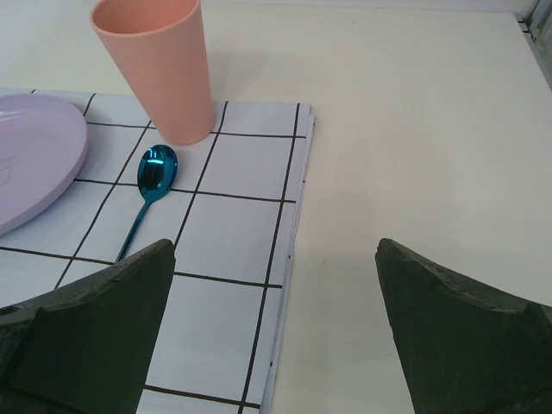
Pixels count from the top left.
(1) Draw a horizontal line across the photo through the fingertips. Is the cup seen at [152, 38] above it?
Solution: Yes.
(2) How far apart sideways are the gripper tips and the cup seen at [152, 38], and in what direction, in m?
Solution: 0.091 metres to the left, approximately.
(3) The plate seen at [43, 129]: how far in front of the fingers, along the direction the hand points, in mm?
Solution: About 221 millimetres, forward only.
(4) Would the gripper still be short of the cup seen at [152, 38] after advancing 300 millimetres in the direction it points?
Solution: No
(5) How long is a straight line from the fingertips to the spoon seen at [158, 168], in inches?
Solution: The spoon seen at [158, 168] is 7.8 inches away.
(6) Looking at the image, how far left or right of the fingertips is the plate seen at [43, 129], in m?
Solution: Best guess: 0.259 metres to the left.
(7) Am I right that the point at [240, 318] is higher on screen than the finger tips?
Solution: No.
